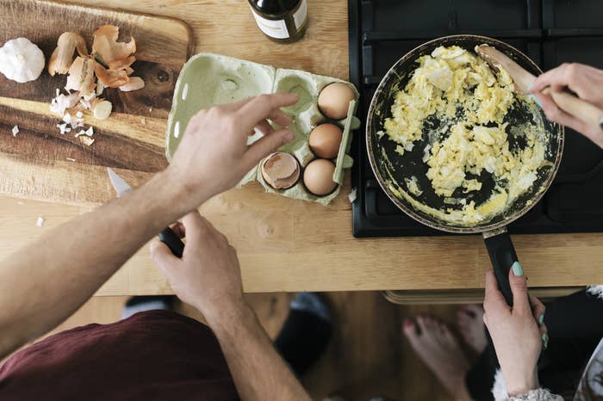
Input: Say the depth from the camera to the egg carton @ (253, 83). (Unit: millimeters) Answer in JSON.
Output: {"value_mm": 851}
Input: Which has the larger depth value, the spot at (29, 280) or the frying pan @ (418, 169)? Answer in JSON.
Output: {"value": "frying pan @ (418, 169)"}
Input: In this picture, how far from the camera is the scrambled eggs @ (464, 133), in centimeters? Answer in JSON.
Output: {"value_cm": 81.0}
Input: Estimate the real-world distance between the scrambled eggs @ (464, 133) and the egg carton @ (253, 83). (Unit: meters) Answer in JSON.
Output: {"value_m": 0.281}
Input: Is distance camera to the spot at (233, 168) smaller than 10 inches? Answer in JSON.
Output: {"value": false}
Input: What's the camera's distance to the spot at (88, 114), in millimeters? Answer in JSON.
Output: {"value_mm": 868}
